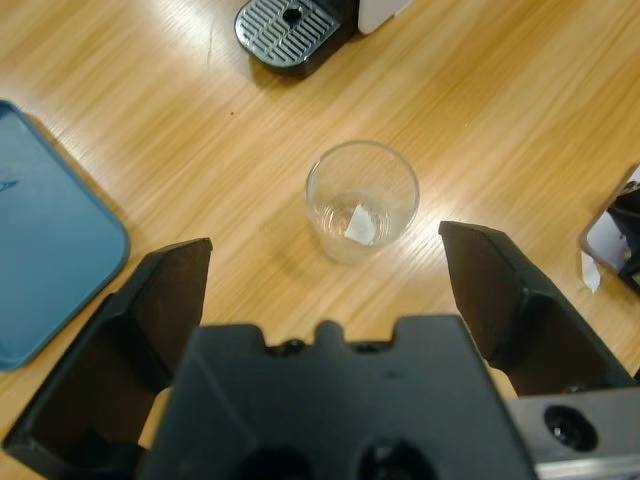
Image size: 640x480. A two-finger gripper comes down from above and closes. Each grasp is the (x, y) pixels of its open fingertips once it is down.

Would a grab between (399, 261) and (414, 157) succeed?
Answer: Yes

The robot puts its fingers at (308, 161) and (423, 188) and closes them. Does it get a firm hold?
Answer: Yes

